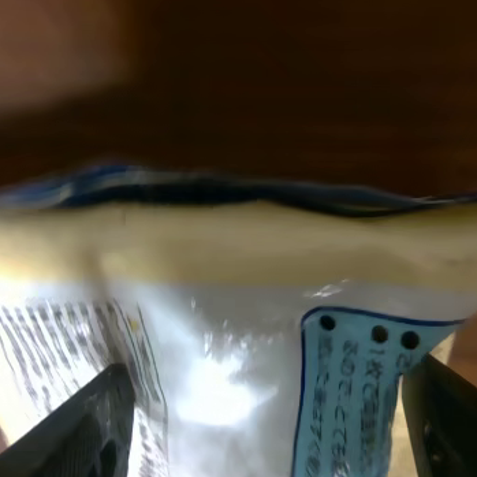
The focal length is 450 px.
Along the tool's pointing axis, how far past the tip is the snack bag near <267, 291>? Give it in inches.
It's 0.7 in.
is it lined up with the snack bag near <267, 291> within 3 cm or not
yes
